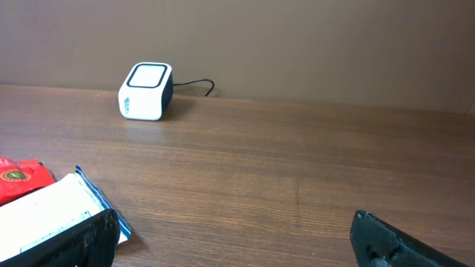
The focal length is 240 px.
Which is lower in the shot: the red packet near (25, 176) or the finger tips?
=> The finger tips.
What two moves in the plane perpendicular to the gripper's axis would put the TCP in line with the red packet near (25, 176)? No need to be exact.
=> Left 0.27 m, then down 0.11 m.
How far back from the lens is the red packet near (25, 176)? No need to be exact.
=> 0.30 m.
